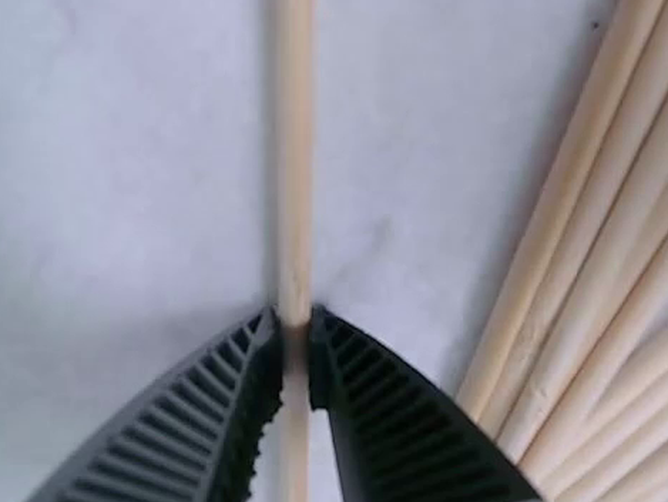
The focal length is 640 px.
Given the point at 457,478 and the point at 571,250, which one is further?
the point at 571,250

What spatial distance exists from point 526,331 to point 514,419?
21 mm

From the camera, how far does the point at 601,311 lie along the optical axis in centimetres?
12.6

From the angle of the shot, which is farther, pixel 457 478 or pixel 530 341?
pixel 530 341

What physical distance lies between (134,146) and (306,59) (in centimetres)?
3.4

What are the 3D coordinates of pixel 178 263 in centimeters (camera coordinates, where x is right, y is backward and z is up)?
(-3.0, -12.3, -0.2)

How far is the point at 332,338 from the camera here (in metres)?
0.120

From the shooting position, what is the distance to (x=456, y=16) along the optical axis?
0.103 m

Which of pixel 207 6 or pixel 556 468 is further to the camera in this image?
pixel 556 468

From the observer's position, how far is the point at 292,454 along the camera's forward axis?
13.8cm

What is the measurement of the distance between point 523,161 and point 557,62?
0.71 inches

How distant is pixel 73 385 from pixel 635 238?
0.115 metres

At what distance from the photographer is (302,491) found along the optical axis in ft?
0.471

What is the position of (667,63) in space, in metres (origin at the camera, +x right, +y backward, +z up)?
(0.054, -0.104, 0.030)

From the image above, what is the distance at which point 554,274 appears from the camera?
0.123 metres

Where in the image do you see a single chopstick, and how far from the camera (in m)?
[289,86], 0.106 m

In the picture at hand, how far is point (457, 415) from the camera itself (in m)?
0.100

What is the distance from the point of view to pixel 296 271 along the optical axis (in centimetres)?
12.3
